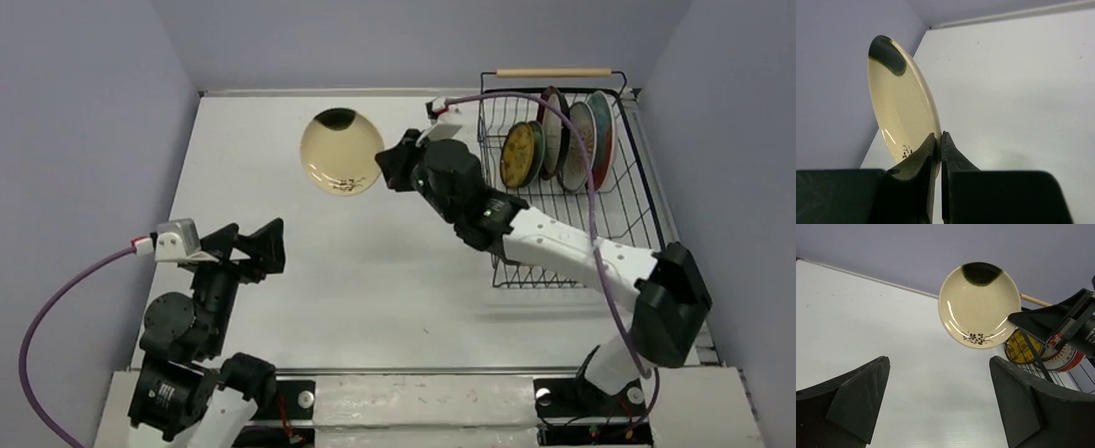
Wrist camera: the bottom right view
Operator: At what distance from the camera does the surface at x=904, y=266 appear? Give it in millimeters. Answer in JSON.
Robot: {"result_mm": 702}
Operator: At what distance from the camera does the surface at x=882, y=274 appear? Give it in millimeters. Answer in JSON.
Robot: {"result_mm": 715}
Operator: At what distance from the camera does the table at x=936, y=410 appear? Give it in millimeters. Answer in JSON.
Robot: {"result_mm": 446}
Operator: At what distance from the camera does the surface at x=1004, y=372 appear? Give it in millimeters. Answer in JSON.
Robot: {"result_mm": 116}
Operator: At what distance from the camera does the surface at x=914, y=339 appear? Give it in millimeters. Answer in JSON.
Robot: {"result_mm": 570}
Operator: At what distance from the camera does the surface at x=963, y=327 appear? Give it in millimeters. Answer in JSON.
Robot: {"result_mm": 318}
